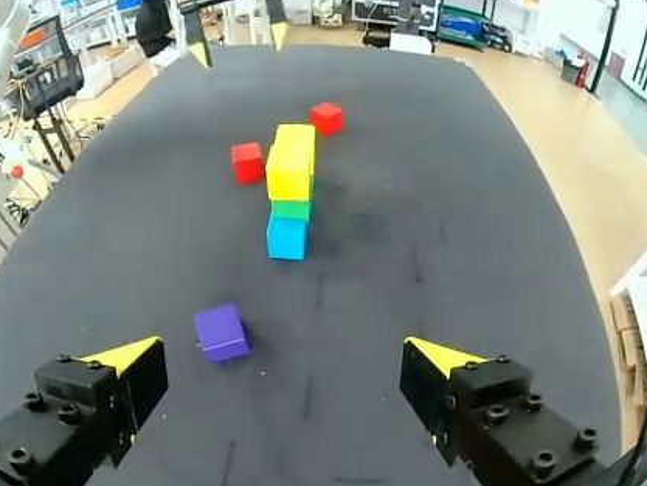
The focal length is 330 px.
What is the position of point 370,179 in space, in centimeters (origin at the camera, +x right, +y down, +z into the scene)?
(5.1, -6.9, 35.0)

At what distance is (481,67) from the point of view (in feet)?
8.736

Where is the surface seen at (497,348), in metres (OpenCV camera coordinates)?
(0.140, 0.085, 0.227)

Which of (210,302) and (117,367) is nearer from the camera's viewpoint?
(117,367)

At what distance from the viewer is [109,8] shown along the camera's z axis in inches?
91.68

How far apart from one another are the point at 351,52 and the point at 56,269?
671mm

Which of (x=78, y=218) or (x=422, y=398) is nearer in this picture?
(x=422, y=398)

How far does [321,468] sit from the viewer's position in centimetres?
17.7

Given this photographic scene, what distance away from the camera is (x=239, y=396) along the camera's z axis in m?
0.207

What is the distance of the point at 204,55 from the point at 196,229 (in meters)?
0.223

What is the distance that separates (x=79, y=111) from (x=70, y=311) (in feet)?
9.634

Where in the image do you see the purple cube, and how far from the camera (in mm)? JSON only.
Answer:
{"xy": [221, 333], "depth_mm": 207}

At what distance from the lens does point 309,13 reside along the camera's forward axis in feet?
11.016

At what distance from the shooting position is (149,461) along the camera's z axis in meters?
0.168

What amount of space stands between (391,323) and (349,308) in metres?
0.035

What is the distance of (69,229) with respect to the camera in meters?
0.301

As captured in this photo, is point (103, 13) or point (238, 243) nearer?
point (238, 243)

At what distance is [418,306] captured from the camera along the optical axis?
25.4cm
